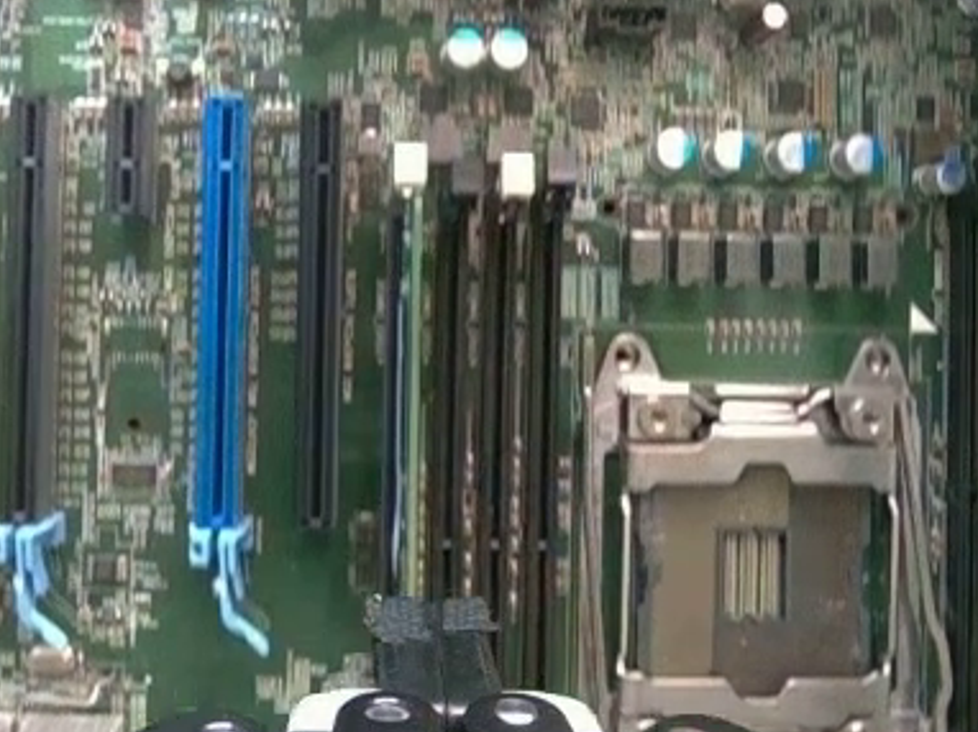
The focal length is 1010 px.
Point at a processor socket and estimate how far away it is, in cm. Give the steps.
Location: (761, 566)
Opposite edges: (586, 555), (901, 562)
Size in pixels = √((901 - 586)² + (562 - 555)²) = 315 px
Real size ≈ 7.1 cm
Depth = focal length · real size / size in pixels = 1010 · 7.1 / 315 = 22.8 cm
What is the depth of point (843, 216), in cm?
22.4
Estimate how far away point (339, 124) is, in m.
0.21
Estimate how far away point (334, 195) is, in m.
0.21
